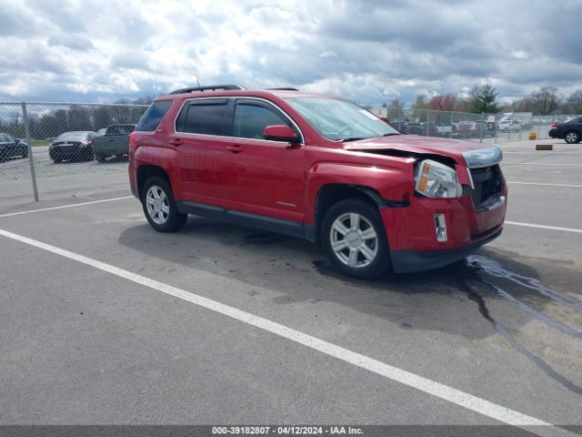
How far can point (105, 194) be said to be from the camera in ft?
36.0

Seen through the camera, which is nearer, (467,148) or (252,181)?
(467,148)

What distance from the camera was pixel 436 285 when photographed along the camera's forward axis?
4.59 meters

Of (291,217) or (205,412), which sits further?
(291,217)

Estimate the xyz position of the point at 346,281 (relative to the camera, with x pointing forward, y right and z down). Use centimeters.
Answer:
(469, 54, 61)

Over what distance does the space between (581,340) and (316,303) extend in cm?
200

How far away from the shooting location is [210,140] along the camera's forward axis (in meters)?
5.87

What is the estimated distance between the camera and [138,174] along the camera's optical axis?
695cm

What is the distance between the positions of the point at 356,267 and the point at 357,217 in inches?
19.7

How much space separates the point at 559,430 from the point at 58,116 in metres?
11.1

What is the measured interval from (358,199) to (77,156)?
40.7ft

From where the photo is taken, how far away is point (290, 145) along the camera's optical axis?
198 inches

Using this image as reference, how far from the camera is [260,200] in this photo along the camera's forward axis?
5.38 m

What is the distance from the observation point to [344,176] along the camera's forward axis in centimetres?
451

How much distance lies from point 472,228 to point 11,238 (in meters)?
5.98

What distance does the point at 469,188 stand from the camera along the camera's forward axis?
423 centimetres

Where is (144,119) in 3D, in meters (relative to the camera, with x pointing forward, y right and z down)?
(6.95, -2.11, -1.42)

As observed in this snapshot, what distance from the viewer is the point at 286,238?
6375 millimetres

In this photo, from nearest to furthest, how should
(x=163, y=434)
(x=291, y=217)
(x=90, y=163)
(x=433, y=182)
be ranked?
(x=163, y=434) → (x=433, y=182) → (x=291, y=217) → (x=90, y=163)

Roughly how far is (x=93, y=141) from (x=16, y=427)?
47.1ft

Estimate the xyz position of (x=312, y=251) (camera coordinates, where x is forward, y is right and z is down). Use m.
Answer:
(5.75, 0.25, 0.40)

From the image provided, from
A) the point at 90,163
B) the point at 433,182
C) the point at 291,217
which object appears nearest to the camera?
the point at 433,182
